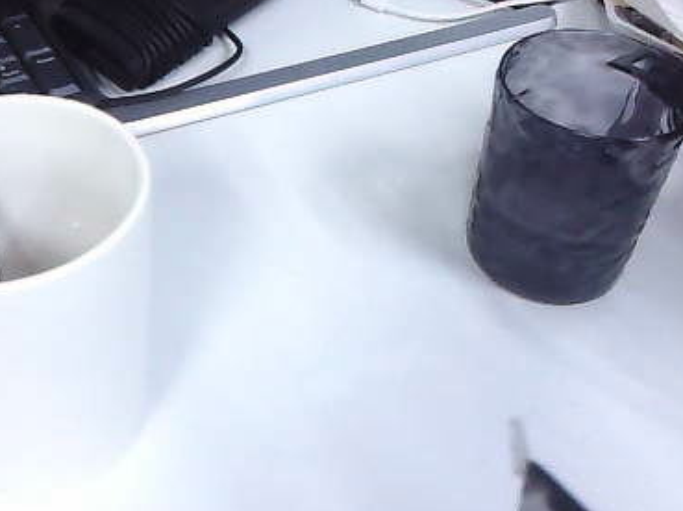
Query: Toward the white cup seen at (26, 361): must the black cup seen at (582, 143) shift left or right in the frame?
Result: left
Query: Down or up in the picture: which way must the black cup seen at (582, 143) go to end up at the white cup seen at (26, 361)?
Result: down
